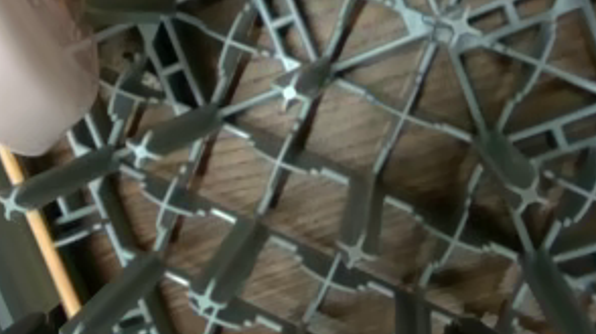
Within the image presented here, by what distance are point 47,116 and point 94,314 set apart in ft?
0.352

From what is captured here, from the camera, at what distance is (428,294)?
0.296 meters

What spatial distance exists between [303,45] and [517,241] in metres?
0.119

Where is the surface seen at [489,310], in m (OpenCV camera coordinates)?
(0.081, 0.061, 0.293)

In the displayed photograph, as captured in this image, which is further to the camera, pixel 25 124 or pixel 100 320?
pixel 100 320

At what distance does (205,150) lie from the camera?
0.976 feet

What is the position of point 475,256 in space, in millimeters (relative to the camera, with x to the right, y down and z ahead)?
(74, 37, 288)

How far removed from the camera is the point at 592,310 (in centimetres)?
27.9

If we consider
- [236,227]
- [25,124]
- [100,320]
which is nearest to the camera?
[25,124]

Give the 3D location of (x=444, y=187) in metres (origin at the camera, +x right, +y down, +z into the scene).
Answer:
(0.061, 0.008, 0.282)

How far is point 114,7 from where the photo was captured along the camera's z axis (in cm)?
24.5

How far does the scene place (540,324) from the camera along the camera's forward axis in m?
0.287

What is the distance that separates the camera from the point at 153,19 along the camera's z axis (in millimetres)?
269

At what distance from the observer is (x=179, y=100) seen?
28.8 cm

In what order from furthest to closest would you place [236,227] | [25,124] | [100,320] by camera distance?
[236,227] → [100,320] → [25,124]

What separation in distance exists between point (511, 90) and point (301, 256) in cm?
11.3

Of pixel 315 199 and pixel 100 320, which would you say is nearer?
pixel 100 320

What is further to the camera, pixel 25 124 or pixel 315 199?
pixel 315 199

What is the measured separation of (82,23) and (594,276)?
0.219m

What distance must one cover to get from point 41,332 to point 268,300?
226 mm

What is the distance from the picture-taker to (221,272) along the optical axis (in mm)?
235

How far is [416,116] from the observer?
27.4cm

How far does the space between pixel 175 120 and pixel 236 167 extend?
0.187 feet
